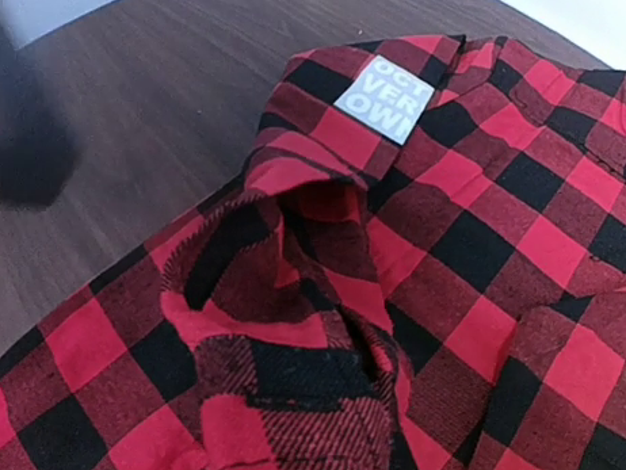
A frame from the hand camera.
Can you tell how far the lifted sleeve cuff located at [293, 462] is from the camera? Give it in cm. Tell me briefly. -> Close to 6.6cm.
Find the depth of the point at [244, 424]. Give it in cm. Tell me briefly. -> Close to 7.0cm.
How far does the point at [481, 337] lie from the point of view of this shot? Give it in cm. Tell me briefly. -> Roughly 22.5cm from the viewpoint.
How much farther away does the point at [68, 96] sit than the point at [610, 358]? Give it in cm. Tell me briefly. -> 13.5cm, approximately.
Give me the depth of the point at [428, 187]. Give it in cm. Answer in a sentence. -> It's 27.2cm away.
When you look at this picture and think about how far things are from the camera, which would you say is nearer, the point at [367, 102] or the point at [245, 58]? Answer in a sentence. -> The point at [367, 102] is nearer the lens.
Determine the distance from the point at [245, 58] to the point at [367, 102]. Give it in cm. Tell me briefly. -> About 12.5cm, straight-line.
